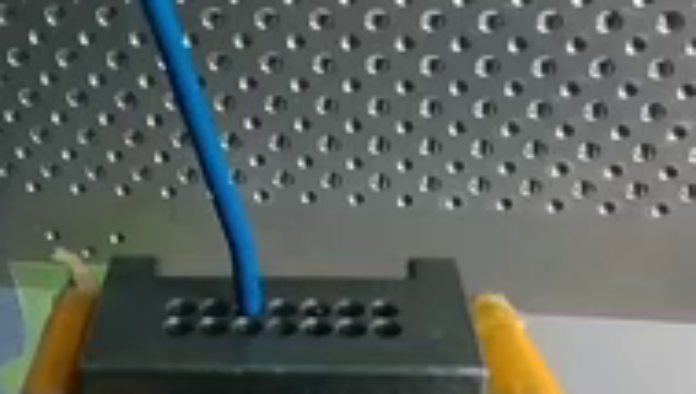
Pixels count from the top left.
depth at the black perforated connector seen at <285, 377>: 11.2 centimetres
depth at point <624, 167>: 43.8 centimetres
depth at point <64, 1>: 40.4 centimetres
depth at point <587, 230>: 46.3 centimetres
